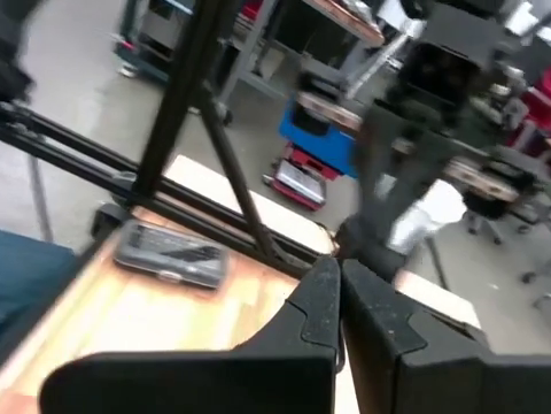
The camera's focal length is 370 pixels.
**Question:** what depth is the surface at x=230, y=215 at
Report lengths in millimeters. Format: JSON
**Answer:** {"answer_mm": 667}

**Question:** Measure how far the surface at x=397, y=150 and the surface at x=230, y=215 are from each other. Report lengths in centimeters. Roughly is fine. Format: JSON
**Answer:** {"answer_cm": 45}

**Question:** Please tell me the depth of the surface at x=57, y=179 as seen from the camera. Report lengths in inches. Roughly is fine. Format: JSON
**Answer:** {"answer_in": 60}

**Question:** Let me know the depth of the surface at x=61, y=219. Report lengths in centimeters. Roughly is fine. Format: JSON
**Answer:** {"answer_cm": 141}

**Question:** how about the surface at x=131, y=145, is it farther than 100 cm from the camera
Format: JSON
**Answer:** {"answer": true}

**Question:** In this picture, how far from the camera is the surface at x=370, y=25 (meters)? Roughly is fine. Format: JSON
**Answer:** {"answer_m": 2.03}

